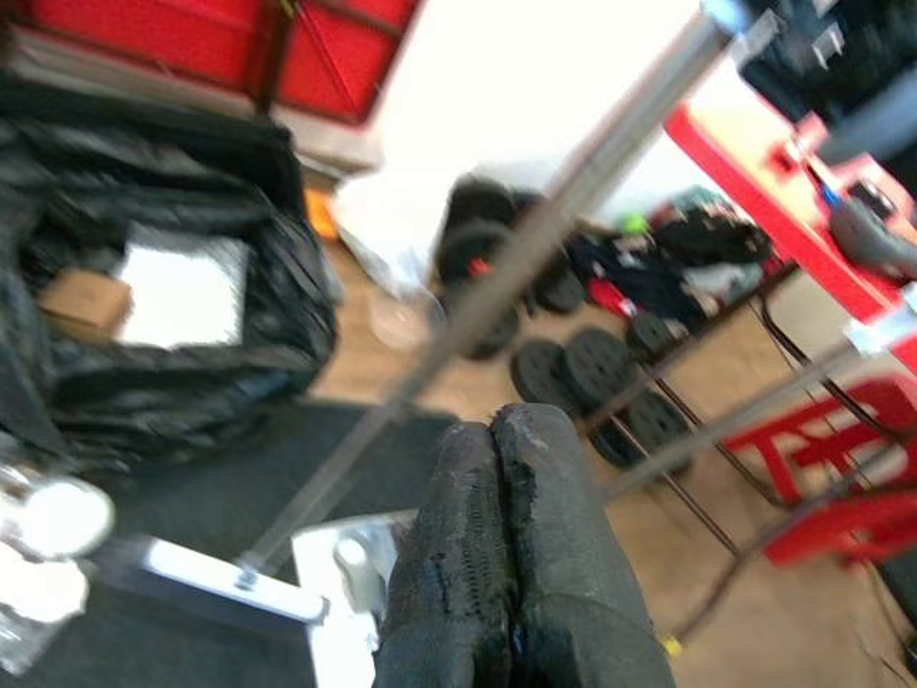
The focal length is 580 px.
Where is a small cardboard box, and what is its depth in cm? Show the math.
Pixel: (83, 304)
Edge pixels: (43, 291), (124, 318)
Span in the image = sqrt((124 - 43)^2 + (318 - 291)^2) = 85 px
Real span: about 10.9 cm
Depth = focal length * real span / span in the image = 580 * 10.9 / 85 = 74.4 cm
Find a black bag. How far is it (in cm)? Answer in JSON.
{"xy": [93, 168], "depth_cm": 79.6}
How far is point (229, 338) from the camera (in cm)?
85.2
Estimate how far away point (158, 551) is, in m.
0.55
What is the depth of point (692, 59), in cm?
21.1
